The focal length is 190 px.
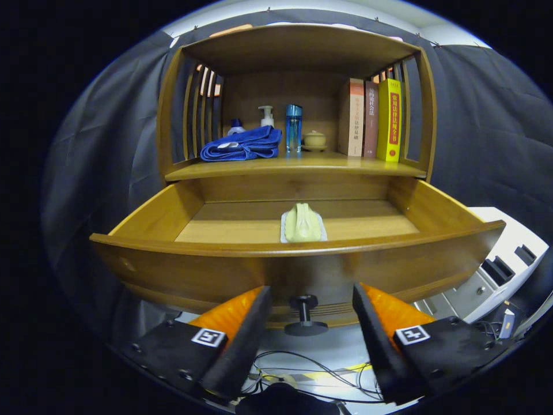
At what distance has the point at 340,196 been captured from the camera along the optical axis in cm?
45.5

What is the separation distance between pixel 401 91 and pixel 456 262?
47.4 centimetres

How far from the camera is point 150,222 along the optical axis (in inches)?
10.35

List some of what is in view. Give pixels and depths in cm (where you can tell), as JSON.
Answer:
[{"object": "countertop", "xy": [293, 169], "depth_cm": 31.6}, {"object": "pale green packet", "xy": [302, 223], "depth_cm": 29.8}, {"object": "knob", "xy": [305, 314]}, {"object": "blue towel", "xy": [241, 144], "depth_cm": 39.6}]

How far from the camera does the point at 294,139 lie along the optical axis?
0.583 m

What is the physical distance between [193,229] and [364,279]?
0.345 m

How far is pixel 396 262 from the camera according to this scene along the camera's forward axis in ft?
0.403

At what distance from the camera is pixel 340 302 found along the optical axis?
0.147 metres

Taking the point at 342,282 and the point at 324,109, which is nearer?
the point at 342,282

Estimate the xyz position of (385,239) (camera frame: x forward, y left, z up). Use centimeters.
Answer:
(11.9, -7.8, -2.7)

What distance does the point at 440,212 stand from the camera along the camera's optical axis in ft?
0.757

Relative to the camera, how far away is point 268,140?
43.2 centimetres

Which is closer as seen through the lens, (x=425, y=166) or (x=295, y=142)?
(x=425, y=166)

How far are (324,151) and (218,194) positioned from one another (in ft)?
1.201

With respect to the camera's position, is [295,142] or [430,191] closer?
[430,191]

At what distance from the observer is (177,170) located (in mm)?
377

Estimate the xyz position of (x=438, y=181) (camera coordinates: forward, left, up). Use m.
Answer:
(0.820, -0.963, 0.197)

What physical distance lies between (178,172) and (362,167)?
0.372m
